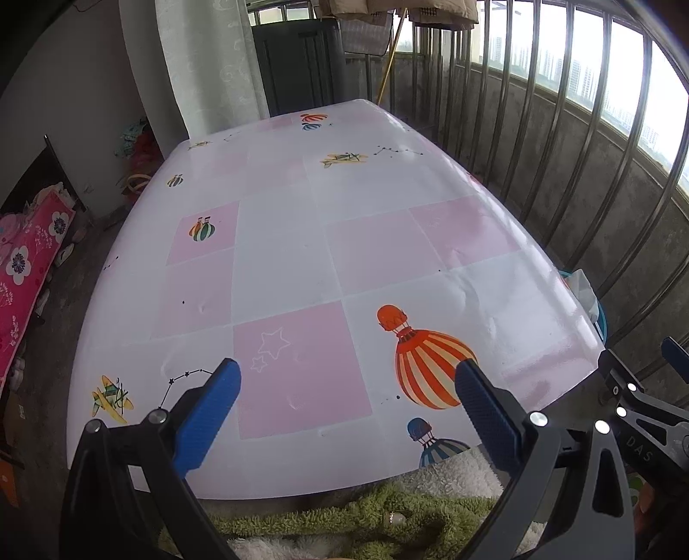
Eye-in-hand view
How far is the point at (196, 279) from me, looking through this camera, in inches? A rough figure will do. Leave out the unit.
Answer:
10
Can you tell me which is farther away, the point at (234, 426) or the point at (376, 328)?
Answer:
point at (376, 328)
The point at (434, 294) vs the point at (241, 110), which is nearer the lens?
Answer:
point at (434, 294)
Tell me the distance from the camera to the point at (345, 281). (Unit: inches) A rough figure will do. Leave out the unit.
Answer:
9
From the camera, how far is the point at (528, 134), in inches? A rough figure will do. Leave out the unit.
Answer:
28
